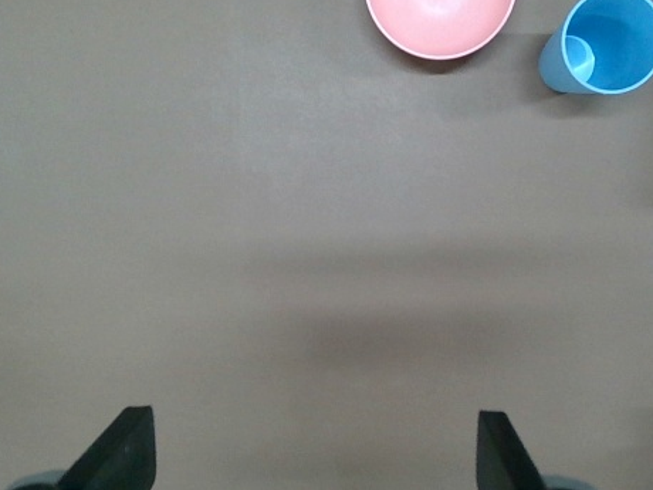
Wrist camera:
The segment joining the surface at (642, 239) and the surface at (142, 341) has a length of 53 centimetres.
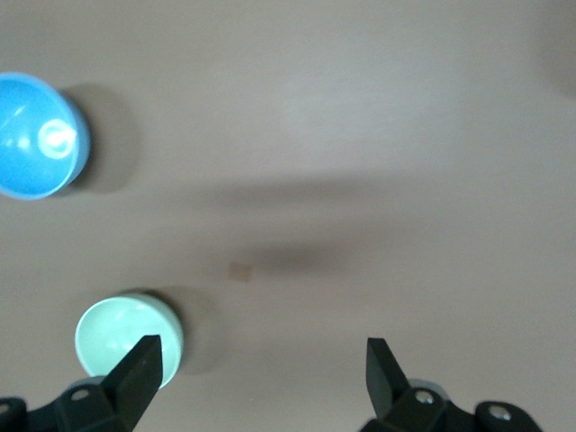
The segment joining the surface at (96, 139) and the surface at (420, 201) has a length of 41 centimetres.
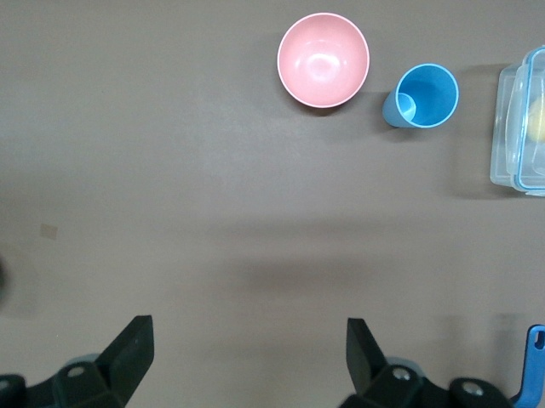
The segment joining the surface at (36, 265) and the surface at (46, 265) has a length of 2 centimetres.
